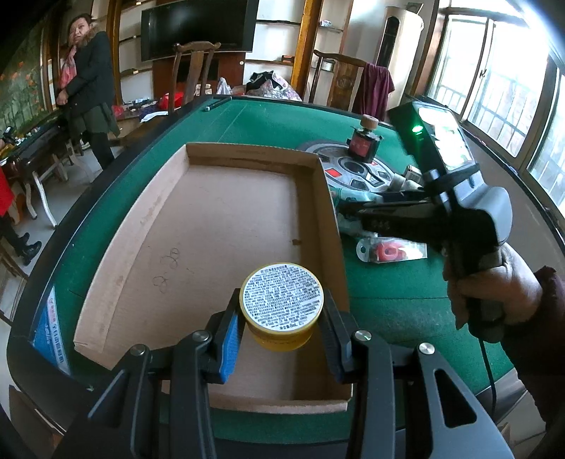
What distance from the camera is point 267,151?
294 millimetres

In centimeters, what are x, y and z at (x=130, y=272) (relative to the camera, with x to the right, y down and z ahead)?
(-15.0, 3.4, 17.5)

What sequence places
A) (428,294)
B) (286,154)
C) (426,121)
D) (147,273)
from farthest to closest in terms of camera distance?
(286,154) > (428,294) > (147,273) > (426,121)

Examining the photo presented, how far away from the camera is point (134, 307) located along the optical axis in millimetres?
154

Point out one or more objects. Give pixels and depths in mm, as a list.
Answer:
- open cardboard box [226,226]: 231 mm
- yellow tin [281,306]: 94 mm
- green felt table [399,293]: 208 mm

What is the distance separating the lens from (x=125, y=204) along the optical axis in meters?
0.238

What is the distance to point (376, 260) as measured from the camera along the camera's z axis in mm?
226

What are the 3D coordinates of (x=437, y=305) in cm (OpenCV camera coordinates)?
(18.5, 8.1, 20.0)

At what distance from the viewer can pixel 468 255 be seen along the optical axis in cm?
10.3

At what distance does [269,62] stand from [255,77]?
308 millimetres

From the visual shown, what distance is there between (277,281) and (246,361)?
0.087 m

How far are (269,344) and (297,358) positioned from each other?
0.074m

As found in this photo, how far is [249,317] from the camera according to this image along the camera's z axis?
0.090 m

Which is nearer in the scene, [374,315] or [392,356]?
[392,356]

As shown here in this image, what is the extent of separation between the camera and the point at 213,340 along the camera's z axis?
0.244ft

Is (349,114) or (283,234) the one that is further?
(349,114)

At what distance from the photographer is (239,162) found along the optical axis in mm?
307

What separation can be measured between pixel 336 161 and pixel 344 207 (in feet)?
0.577
